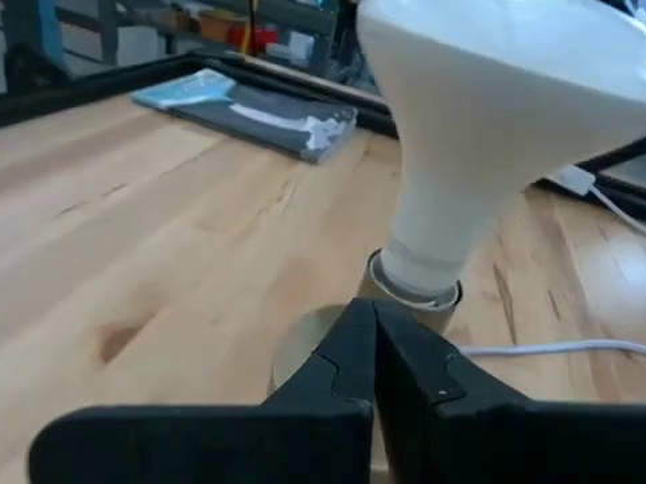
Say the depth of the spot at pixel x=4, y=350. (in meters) 0.201 meters.
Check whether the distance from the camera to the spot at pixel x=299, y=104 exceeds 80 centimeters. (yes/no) No.
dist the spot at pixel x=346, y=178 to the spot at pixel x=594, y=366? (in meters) 0.264 meters.
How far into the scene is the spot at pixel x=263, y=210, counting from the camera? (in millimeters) 350 millimeters.
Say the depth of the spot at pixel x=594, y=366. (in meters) 0.279 meters.
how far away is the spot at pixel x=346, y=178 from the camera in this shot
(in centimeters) 43.5 centimeters.
